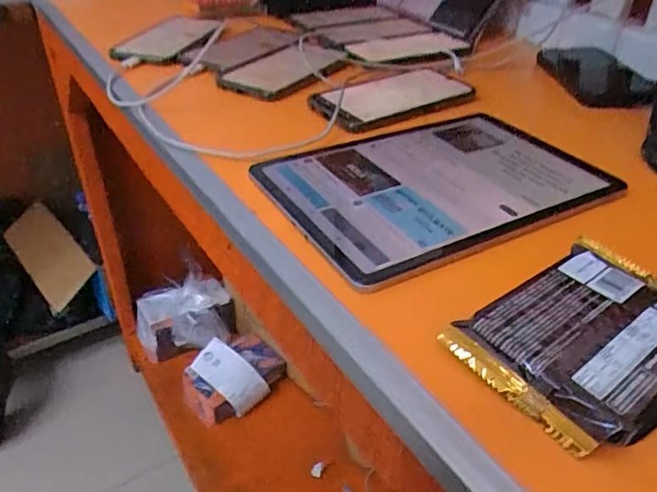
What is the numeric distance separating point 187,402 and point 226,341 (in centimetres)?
15.7

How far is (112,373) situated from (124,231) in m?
0.37

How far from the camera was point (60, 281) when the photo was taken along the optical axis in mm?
1240

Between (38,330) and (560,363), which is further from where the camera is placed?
(38,330)

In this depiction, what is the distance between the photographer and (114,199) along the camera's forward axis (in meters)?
1.01

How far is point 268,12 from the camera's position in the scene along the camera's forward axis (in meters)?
0.73

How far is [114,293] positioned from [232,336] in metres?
0.29

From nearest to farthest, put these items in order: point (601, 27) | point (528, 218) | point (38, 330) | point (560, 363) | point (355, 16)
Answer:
point (560, 363) → point (528, 218) → point (601, 27) → point (355, 16) → point (38, 330)

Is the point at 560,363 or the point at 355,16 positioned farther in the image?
the point at 355,16

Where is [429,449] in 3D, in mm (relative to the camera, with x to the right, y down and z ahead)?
(43, 87, 230)

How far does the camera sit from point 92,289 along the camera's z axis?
1.20 meters

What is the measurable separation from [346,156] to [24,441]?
1075 millimetres

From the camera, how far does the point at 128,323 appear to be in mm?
1209

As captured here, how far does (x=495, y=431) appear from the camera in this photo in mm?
250

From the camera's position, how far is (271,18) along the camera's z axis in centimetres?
71.1

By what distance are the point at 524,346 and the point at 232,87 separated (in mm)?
410

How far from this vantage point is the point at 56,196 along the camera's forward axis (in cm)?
134.6

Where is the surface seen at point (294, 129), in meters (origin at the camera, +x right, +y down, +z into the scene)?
(-0.034, -0.115, 0.530)

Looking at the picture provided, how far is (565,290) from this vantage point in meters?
0.29

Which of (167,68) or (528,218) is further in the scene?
(167,68)

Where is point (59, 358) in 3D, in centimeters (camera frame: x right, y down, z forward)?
(-61.1, 25.6, 123.0)

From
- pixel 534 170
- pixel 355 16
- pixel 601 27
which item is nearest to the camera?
pixel 534 170

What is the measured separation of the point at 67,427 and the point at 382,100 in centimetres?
103.6
